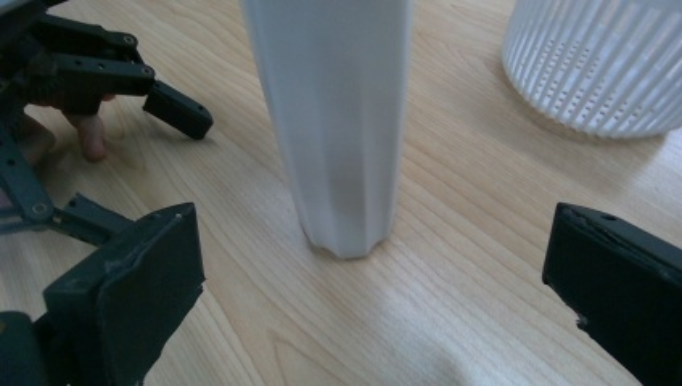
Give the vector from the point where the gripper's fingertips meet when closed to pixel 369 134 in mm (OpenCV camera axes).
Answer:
(1, -26, 2)

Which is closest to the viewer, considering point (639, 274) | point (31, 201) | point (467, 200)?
point (639, 274)

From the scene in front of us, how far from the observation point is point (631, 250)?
2.49 inches

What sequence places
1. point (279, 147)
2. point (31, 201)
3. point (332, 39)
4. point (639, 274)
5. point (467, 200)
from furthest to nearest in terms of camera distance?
point (467, 200)
point (31, 201)
point (279, 147)
point (332, 39)
point (639, 274)

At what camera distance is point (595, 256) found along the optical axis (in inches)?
2.74

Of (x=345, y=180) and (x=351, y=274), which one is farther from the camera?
(x=351, y=274)

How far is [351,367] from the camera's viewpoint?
14.7 cm

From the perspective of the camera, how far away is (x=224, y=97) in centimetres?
26.1

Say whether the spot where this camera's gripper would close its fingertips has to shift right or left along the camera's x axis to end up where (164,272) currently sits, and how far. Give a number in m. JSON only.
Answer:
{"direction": "left", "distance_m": 0.043}

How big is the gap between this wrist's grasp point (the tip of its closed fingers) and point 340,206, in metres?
0.031

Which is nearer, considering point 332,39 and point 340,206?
point 332,39

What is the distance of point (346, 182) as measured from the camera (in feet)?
0.427

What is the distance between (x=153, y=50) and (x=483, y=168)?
291 millimetres

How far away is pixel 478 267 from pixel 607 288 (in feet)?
0.336

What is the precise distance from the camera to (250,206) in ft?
0.657

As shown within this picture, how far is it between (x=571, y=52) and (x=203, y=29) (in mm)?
295

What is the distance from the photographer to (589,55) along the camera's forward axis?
173mm

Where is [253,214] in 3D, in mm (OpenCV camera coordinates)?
(-49, 12, 197)

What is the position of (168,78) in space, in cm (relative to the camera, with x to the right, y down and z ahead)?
(-14.0, -9.3, 28.2)

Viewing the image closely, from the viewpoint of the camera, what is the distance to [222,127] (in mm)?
242

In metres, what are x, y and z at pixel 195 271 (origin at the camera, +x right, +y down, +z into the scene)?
(-0.033, 0.018, 0.080)

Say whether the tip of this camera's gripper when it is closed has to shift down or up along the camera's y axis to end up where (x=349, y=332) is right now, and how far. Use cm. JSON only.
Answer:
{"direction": "down", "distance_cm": 5.6}

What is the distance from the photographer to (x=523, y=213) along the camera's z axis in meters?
0.184

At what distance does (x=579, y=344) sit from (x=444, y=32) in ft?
0.799

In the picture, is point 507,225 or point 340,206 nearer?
point 340,206

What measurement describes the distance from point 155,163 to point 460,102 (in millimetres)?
207

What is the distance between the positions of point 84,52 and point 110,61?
1.5 centimetres
